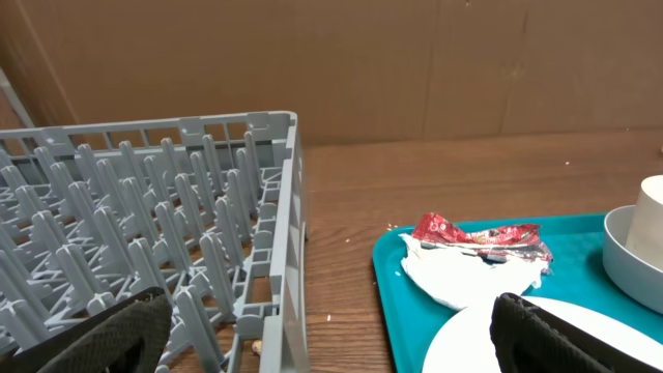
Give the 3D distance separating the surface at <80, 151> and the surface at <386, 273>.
Around 34.6 centimeters.

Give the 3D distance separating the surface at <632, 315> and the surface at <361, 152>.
Around 40.8 centimeters.

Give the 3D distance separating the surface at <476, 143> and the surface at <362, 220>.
Around 30.9 centimeters.

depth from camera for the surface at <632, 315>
27.7 centimeters.

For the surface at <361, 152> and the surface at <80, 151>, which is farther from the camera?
The surface at <361, 152> lies farther out.

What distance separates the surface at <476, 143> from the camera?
Maybe 60.0 centimeters.

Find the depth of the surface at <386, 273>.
I'd estimate 33.0 centimeters.

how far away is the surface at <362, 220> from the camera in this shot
It's 41.9 centimeters away.

